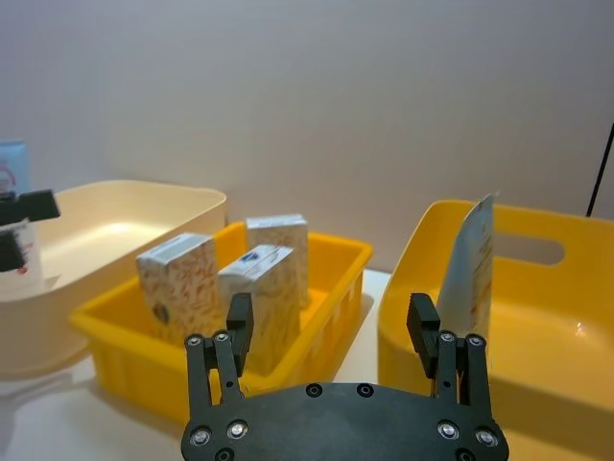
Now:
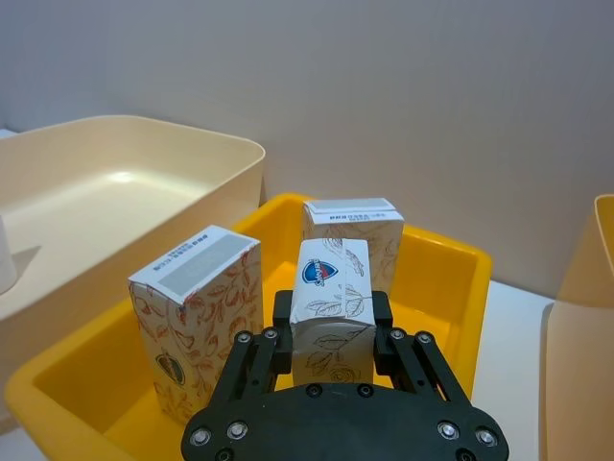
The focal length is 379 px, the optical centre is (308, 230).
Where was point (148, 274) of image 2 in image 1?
[147, 254]
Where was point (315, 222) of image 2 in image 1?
[249, 228]
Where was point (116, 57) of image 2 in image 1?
[113, 138]
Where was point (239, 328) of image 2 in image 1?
[203, 292]
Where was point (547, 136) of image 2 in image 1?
[407, 169]
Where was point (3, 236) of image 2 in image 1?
[40, 262]
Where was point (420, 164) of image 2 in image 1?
[334, 195]
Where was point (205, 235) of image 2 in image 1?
[180, 237]
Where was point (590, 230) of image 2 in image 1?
[426, 222]
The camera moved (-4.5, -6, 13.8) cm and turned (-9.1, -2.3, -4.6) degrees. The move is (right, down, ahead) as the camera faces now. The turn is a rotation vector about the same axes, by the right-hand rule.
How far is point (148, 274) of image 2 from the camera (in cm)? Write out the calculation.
In image 1: (147, 254)
Lens distortion: small
Corrected for the turn = (147, 254) rotated by (9.1, 2.3, 4.6) degrees = (165, 182)
Shift in y = 182 - 274 = -92 px
Pixels from centre = 182 - 230 = -48 px
Depth = (focal length * move down - pixels from centre * move ahead) / shift = (379 * (-6) - (-48) * 13.8) / (-92) = (-2274 - (-662.4)) / (-92) = -1611.6 / (-92) = 17.5 cm
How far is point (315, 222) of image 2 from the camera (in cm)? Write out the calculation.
In image 1: (249, 228)
Lens distortion: small
Corrected for the turn = (249, 228) rotated by (9.1, 2.3, 4.6) degrees = (267, 163)
Shift in y = 163 - 222 = -59 px
Pixels from centre = 163 - 230 = -67 px
Depth = (focal length * move down - pixels from centre * move ahead) / shift = (379 * (-6) - (-67) * 13.8) / (-59) = (-2274 - (-924.6)) / (-59) = -1349.4 / (-59) = 22.9 cm
